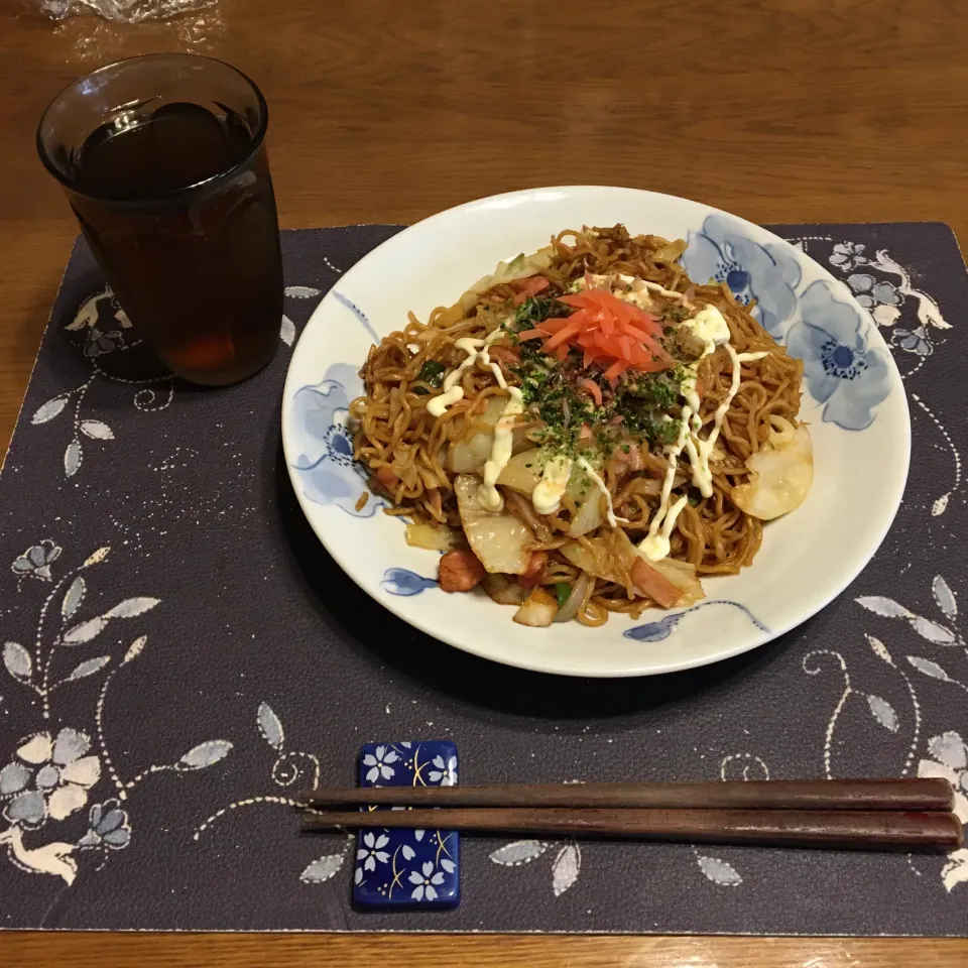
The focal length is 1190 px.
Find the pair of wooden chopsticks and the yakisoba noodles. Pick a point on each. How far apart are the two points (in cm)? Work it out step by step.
Pair of wooden chopsticks: at (675, 813), depth ≈ 40.1 cm
Yakisoba noodles: at (585, 431), depth ≈ 45.4 cm
Difference across the image ≈ 13.4 cm
Depth difference = 45.4 - 40.1 = 5.3 cm
Straight-line distance = sqrt(difference across the image^2 + depth difference^2) = sqrt(13.4^2 + 5.3^2) = 14.4 cm
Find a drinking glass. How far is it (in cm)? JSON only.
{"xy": [176, 206], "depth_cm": 43.9}
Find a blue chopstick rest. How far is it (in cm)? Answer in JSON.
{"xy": [407, 851], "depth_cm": 40.0}
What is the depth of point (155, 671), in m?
0.448
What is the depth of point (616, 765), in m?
0.422
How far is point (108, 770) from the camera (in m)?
0.427
